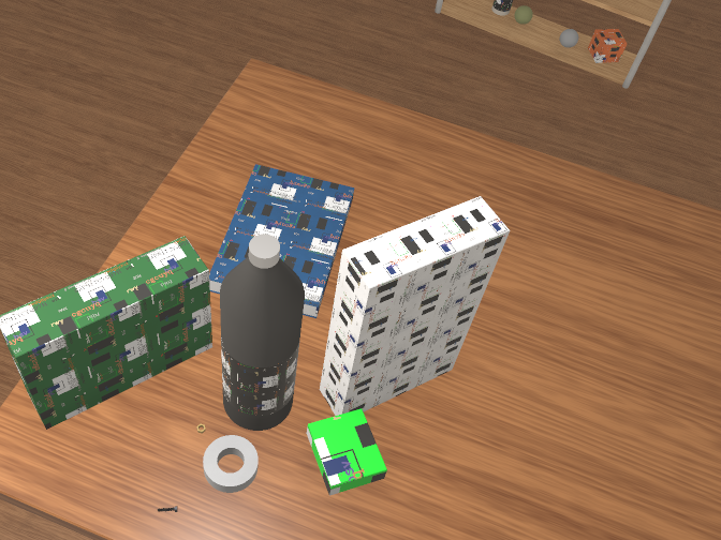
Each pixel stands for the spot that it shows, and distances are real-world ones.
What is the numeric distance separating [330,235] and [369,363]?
11.39 inches

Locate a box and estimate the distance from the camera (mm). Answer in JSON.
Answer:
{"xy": [408, 304], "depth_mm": 865}

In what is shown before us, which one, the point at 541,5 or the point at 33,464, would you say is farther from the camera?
the point at 541,5

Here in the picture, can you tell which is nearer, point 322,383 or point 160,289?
point 160,289

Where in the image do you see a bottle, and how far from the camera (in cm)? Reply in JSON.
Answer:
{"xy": [260, 336], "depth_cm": 83.0}

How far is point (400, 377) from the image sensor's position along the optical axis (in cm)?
101.3

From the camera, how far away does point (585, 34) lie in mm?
2633

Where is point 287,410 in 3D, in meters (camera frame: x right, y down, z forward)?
(-0.091, 0.174, 1.003)

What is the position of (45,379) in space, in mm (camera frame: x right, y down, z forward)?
(-349, 122, 894)

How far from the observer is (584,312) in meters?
1.173

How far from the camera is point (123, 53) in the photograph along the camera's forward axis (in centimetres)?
235.0

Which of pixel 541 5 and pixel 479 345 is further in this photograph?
pixel 541 5

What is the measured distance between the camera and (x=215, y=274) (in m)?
1.101

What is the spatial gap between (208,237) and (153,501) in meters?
0.396

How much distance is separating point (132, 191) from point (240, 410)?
47.77 inches

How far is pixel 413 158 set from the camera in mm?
1320

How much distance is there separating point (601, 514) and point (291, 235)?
543mm

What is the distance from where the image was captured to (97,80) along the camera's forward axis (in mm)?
2267

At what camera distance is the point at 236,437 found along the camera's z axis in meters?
0.973
